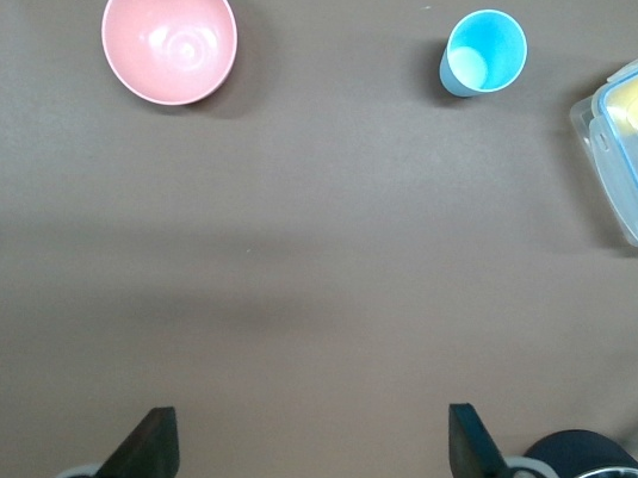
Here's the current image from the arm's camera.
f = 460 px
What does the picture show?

A grey-brown surface seen from above with a pink bowl, a blue cup and a clear container at the right edge, with dark gripper fingers at the bottom.

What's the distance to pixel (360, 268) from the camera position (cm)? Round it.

54 centimeters

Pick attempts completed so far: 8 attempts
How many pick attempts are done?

8 attempts have been completed.

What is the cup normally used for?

Holding drinks

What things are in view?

Bowl, cup, lidded container, dark round object, gripper fingers

